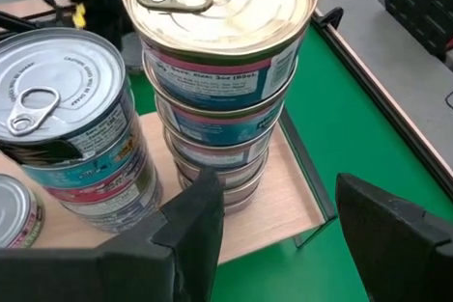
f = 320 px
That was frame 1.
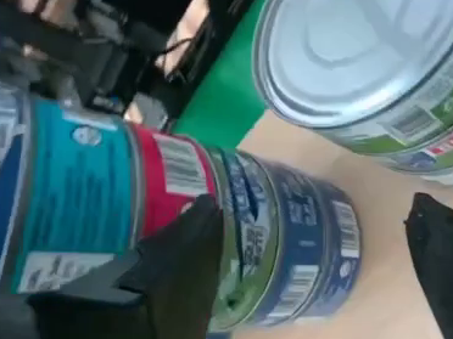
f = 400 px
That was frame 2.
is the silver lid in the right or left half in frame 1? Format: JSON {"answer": "left"}
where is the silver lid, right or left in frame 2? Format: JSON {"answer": "right"}
